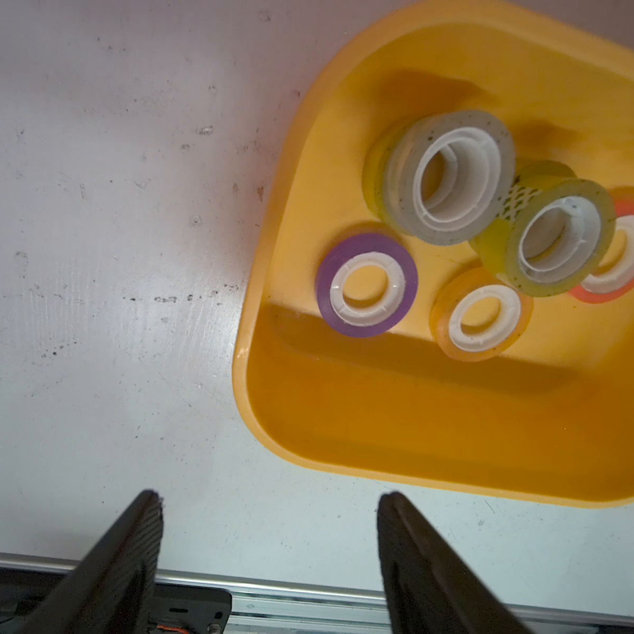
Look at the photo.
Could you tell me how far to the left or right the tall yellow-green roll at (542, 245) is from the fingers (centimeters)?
Maybe 12.8 cm to the right.
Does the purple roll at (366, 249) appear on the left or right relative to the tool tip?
Confirmed: right.
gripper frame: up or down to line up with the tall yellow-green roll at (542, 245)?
It's up in the gripper's frame.
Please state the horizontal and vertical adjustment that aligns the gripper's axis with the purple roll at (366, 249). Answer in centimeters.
It's 5.0 cm to the right and 3.5 cm up in the gripper's frame.
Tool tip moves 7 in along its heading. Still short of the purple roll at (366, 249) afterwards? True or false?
False.
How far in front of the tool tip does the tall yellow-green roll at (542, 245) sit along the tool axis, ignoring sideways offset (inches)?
About 3.8 in along the axis.
